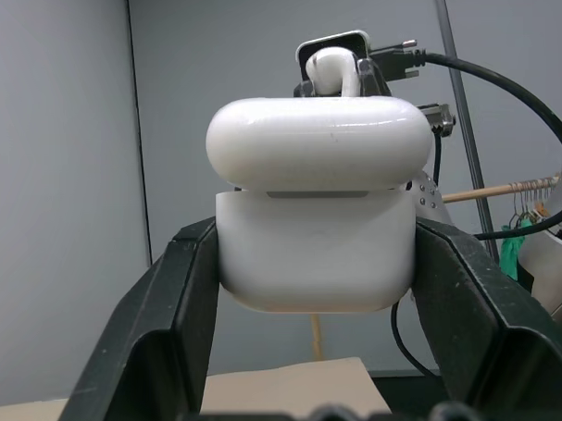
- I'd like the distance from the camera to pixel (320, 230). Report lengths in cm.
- 9.0 centimeters.
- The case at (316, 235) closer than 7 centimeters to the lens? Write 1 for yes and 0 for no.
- 0
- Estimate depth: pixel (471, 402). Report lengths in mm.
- 66 millimeters.
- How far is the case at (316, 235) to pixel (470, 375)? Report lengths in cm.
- 4.3 centimeters.
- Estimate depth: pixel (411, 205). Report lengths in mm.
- 91 millimeters.
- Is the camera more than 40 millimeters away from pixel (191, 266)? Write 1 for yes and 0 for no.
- 1
